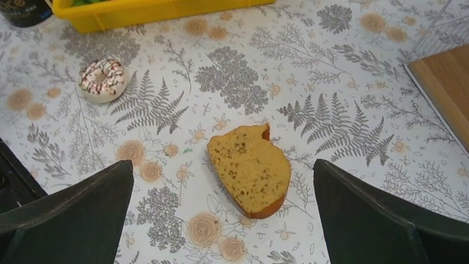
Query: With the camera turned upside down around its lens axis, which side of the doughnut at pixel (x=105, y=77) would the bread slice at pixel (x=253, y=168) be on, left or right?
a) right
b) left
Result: b
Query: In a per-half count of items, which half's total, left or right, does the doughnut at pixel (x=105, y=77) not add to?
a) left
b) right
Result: b
